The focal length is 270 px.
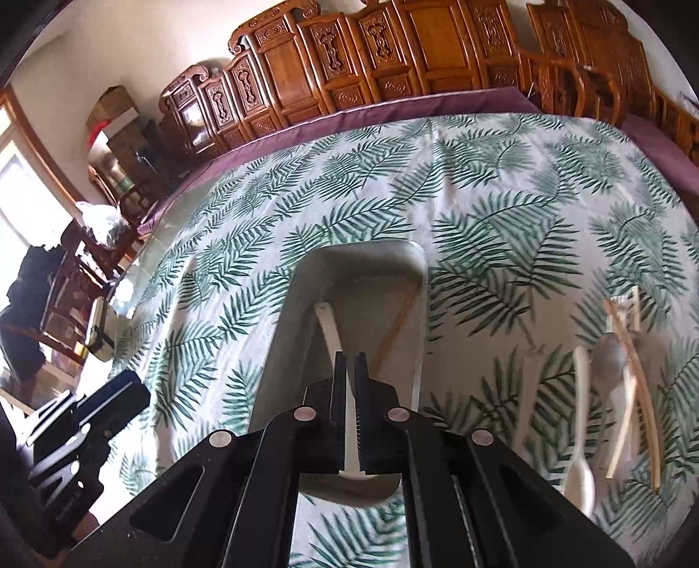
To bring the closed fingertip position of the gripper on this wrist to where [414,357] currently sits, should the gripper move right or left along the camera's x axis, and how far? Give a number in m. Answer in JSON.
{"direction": "right", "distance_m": 0.057}

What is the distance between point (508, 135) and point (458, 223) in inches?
10.67

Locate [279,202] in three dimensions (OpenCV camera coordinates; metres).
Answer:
(-0.122, -0.166, 0.452)

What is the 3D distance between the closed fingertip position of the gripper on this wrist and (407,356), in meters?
0.11

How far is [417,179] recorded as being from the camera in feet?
1.17

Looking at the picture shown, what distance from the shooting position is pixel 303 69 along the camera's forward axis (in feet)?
2.99

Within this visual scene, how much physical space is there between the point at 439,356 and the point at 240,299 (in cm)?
26.1

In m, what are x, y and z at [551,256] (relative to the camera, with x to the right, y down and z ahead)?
(0.214, -0.040, 0.222)

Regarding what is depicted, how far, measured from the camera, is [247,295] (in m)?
0.34

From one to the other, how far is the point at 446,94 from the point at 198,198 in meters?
1.00

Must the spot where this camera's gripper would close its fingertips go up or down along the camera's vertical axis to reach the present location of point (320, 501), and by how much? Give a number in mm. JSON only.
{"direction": "down", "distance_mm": 136}

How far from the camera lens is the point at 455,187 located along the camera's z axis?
323 millimetres

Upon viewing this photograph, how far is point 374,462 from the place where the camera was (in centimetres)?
6.6

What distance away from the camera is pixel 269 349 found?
0.21 meters

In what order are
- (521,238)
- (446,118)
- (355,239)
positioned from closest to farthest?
(521,238) → (355,239) → (446,118)

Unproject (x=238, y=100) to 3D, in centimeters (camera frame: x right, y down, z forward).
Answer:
(-58.5, -104.5, 107.7)

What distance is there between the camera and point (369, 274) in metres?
0.27

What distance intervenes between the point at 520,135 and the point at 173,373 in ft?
2.28

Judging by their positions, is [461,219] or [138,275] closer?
[461,219]

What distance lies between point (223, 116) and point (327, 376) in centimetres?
158.4

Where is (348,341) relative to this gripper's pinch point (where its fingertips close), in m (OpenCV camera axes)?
(-0.001, 0.008, 0.123)

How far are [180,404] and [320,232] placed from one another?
301 millimetres

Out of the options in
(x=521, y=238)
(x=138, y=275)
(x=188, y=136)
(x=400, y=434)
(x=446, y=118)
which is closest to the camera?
(x=400, y=434)

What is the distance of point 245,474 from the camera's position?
0.07 metres

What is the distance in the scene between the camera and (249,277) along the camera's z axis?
0.36 meters

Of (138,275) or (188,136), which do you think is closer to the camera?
(138,275)

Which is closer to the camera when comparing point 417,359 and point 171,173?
point 417,359
